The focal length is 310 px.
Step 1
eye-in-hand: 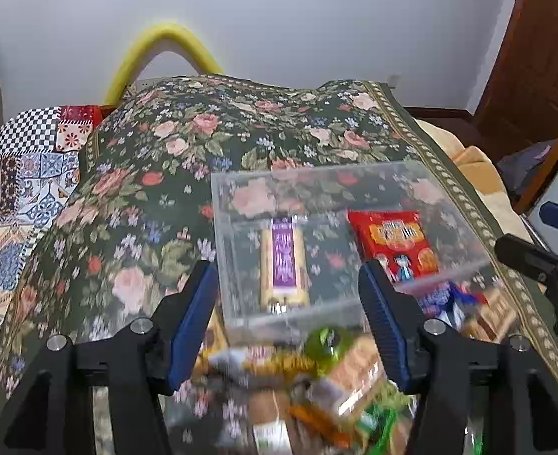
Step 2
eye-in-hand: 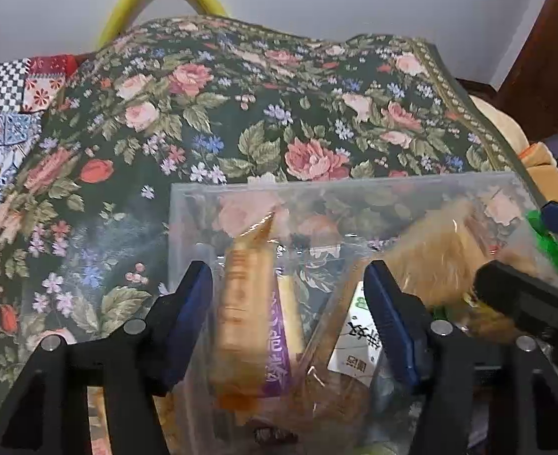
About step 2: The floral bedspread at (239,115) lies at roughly 25.9 centimetres from the camera.
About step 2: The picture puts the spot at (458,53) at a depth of 140.3 centimetres.
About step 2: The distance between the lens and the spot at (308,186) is 16.2 centimetres.
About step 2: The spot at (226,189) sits 15.5 centimetres from the camera.
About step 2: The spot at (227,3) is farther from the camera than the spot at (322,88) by 59.8 centimetres.
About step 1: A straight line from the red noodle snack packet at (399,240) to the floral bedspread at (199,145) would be 28.9 centimetres long.
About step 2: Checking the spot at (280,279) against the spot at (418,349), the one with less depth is the spot at (418,349).
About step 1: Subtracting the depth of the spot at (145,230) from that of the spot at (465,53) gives 122.9 centimetres.
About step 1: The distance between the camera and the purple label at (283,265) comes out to 29.5 centimetres.
